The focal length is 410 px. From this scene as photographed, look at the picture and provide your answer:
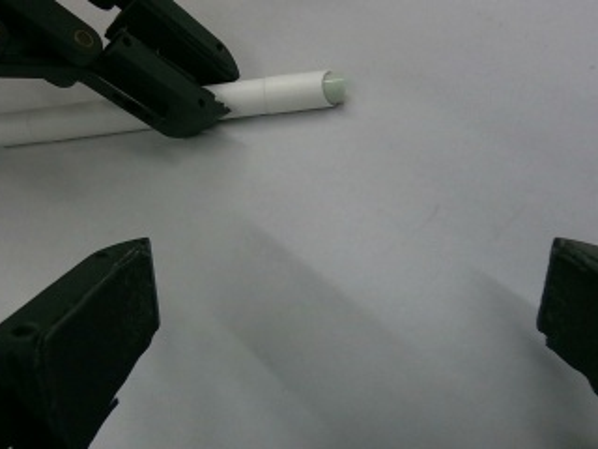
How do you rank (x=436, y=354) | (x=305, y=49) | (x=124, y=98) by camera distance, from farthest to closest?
(x=305, y=49) → (x=124, y=98) → (x=436, y=354)

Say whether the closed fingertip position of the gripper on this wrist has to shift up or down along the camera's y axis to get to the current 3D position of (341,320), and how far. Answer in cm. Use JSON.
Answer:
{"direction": "down", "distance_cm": 1.9}

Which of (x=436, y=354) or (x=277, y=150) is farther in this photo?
(x=277, y=150)

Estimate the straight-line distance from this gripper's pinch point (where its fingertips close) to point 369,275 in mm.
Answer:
13

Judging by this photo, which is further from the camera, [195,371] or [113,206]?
[113,206]

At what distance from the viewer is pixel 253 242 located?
13.0 cm

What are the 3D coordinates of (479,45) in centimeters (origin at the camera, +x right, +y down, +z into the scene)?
(6.9, -6.8, 15.2)

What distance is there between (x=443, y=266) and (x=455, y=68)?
0.258 feet

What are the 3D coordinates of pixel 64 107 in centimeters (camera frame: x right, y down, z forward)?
(-9.0, -4.5, 15.8)

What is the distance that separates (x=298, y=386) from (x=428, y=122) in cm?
9.6

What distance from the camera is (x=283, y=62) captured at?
0.164m

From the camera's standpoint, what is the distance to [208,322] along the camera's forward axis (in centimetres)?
12.0

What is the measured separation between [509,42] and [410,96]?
4.5 cm

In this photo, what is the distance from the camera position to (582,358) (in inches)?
2.94

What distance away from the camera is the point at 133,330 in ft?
0.266

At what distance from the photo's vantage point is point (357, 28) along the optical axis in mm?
166

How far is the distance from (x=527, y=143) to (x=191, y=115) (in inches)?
4.39

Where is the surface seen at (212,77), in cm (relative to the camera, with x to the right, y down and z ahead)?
(-3.2, -5.3, 14.8)

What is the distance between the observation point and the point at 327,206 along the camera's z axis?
13.2 cm

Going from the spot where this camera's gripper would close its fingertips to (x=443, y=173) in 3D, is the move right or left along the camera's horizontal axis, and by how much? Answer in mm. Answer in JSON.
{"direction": "right", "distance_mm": 35}

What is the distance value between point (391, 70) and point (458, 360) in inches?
4.18

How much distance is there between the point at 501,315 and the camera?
0.356 feet

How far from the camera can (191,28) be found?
0.450 ft

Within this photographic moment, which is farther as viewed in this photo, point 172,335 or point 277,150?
point 277,150

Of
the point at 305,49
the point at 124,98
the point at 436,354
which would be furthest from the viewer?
the point at 305,49

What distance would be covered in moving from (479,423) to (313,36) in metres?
0.150

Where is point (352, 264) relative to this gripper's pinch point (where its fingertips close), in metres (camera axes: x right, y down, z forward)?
(0.004, 0.004, 0.009)
